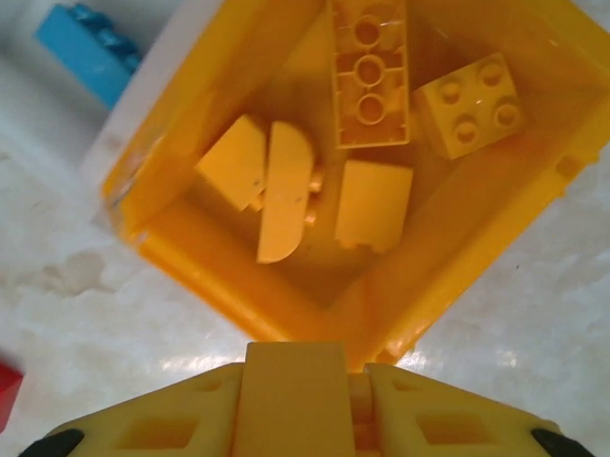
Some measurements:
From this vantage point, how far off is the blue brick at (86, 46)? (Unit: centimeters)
18.4 centimeters
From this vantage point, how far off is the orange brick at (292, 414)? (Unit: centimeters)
7.1 centimeters
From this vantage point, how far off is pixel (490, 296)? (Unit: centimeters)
22.6 centimeters
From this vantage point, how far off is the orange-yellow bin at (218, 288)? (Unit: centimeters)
19.5 centimeters
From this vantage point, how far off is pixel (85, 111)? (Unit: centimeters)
22.5 centimeters
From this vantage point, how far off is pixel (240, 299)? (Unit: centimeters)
19.6 centimeters
